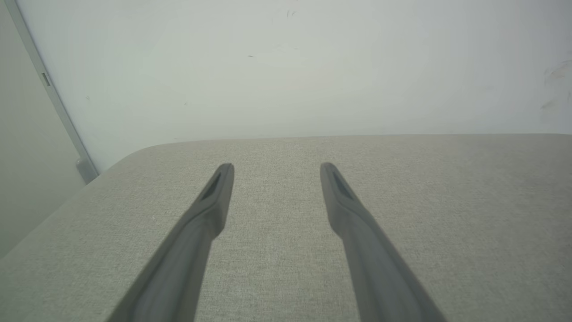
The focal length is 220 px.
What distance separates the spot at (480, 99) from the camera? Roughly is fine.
60 cm

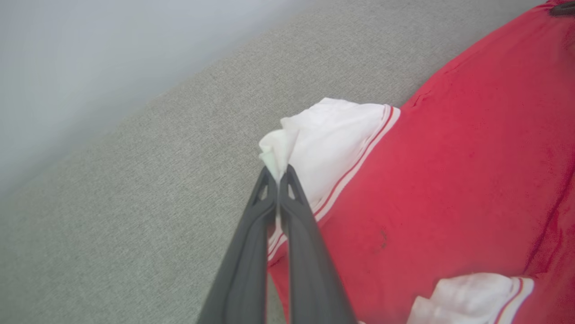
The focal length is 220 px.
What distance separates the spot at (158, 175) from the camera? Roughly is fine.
23 cm

